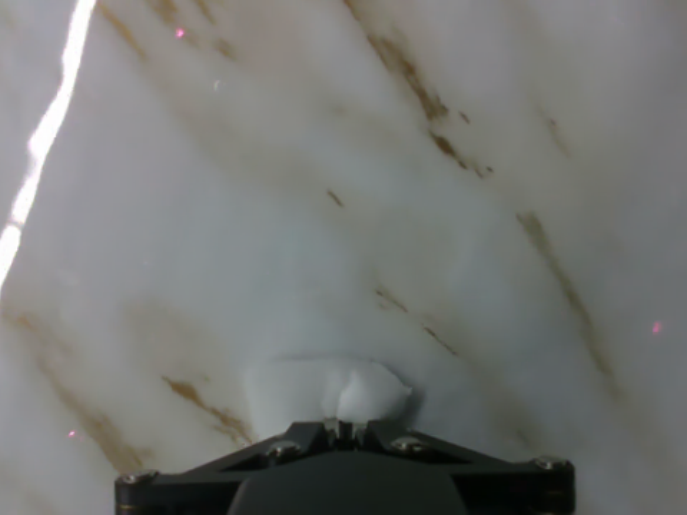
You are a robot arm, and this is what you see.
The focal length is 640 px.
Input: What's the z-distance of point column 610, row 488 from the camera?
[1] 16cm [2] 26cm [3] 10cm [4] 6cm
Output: 2
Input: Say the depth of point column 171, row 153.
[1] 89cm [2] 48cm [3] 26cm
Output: 3
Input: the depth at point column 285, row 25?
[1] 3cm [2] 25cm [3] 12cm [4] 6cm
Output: 2
